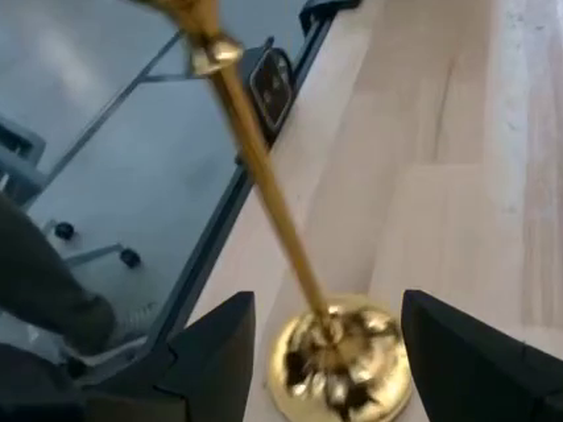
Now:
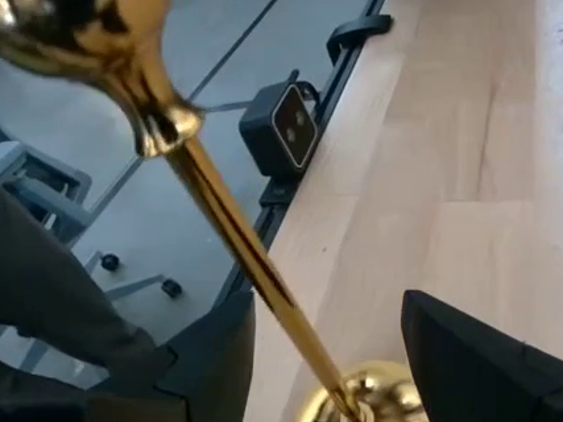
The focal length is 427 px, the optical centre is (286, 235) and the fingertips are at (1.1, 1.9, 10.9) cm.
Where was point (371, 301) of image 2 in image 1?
[339, 245]
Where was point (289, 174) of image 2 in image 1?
[265, 132]
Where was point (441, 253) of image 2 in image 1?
[401, 207]
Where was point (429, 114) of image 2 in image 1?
[393, 85]
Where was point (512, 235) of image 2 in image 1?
[461, 193]
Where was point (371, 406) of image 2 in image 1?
[341, 324]
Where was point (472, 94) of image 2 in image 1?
[433, 69]
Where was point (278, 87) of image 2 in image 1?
[256, 51]
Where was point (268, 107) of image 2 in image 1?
[247, 69]
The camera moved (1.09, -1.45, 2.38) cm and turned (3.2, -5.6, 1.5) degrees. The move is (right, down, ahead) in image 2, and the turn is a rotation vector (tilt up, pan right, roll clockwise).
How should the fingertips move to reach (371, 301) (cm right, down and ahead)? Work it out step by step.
In image 1: (339, 245)
Lens distortion: small
Without the rotation = (339, 245) rotated by (-3.2, 5.6, -1.5) degrees = (383, 267)
Parallax in y = 267 - 301 = -34 px
Pixels from centre = 267 - 235 = 32 px
Depth = (focal length × move down - pixels from centre × move ahead) / parallax = (427 × (-1.45) - 32 × 2.38) / (-34) = (-619.15 - 76.16) / (-34) = -695.31 / (-34) = 20.5 cm
Right of the camera = (x - centre x) × depth / focal length = (371 - 286) × 20.5 / 427 = 4.1 cm
Down from the camera = (y - centre y) × depth / focal length = (301 - 235) × 20.5 / 427 = 3.2 cm
From the fingertips = (right, down, depth) - fingertips = (4.1, 3.2, 20.5) - (1.1, 1.9, 10.9) = (3.0, 1.3, 9.6) cm
Between the fingers? no
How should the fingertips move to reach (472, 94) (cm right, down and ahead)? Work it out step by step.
In image 1: (433, 69)
Lens distortion: small
Without the rotation = (433, 69) rotated by (-3.2, 5.6, -1.5) degrees = (474, 86)
Parallax in y = 86 - 94 = -8 px, too small to triangulate
Depth by eye ≈ 29.2 cm
Right of the camera ≈ 12.8 cm
Down from the camera ≈ -9.8 cm
From the fingertips = (right, down, depth) - fingertips = (12.8, -9.8, 29.2) - (1.1, 1.9, 10.9) = (11.7, -11.7, 18.3) cm
Between the fingers? no
